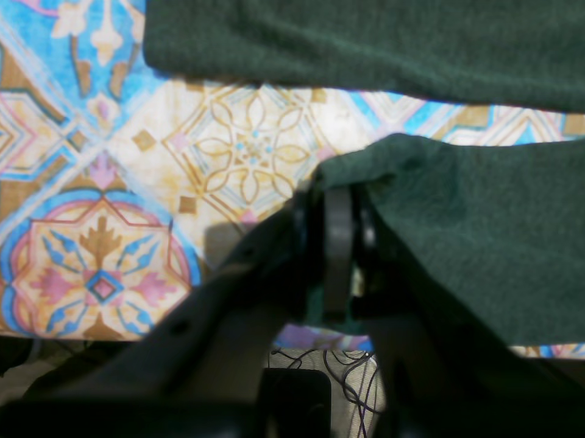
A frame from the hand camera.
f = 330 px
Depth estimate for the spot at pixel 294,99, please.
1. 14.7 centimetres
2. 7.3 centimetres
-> 1
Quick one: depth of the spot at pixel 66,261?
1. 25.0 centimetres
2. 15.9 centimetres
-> 2
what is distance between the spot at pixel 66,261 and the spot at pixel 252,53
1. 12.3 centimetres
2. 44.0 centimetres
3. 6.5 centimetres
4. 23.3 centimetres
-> 1
